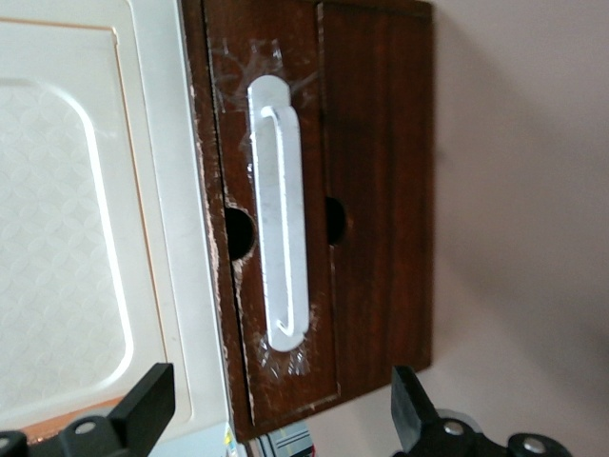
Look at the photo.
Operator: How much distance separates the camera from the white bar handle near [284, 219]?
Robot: Close to 0.264 meters.
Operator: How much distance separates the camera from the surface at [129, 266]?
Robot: Close to 0.250 meters.
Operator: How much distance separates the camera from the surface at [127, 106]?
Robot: Close to 0.231 meters.
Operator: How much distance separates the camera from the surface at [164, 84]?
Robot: Close to 0.237 meters.
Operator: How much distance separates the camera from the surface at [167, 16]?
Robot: Close to 0.230 meters.
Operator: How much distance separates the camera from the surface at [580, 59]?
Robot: Close to 0.220 meters.
